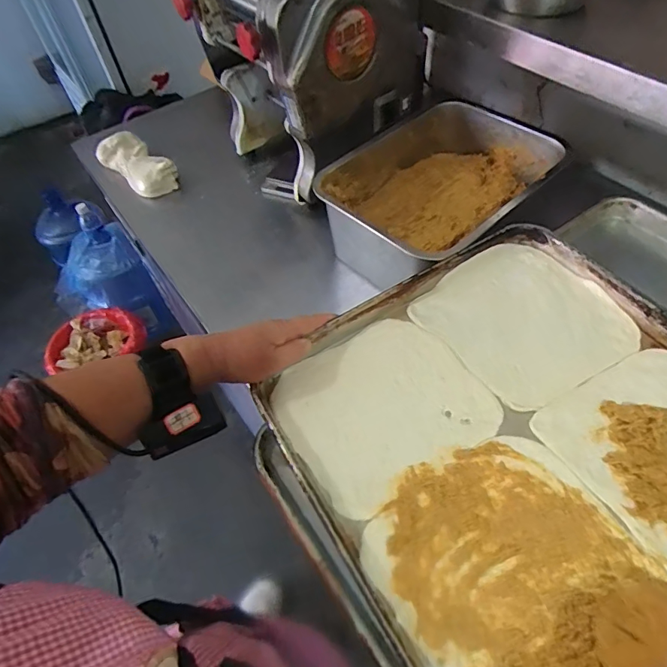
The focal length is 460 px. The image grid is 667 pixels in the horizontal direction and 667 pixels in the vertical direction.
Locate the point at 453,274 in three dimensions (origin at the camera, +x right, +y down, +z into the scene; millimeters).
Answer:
(144, -71, 547)

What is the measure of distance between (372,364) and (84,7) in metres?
1.36

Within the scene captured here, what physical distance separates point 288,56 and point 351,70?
4.03 inches

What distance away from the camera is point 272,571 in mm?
1263

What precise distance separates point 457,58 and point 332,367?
3.207ft

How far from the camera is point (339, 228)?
0.71 meters

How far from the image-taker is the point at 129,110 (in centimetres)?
121.4

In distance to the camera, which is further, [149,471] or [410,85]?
[149,471]

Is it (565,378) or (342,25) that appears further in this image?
(342,25)

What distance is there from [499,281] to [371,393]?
8.51 inches

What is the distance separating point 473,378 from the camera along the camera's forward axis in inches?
18.61

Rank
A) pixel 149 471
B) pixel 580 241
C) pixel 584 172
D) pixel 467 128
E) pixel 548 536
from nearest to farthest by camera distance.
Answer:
pixel 548 536
pixel 580 241
pixel 467 128
pixel 584 172
pixel 149 471

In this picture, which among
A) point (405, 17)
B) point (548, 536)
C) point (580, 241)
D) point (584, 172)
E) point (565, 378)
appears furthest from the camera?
point (584, 172)

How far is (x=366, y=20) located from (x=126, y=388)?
61.0 cm

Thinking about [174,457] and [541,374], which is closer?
[541,374]

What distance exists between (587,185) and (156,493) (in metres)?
1.39

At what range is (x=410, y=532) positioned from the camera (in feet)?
1.26

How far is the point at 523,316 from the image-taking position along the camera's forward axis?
51.3 centimetres

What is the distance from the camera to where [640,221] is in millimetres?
624

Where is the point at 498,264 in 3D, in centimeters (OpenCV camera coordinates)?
(20.1, -8.4, 55.6)

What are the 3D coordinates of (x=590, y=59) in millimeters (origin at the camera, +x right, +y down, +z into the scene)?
(325, -346, 576)

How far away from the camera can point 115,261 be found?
4.467ft

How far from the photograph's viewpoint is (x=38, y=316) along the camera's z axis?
1.74 m
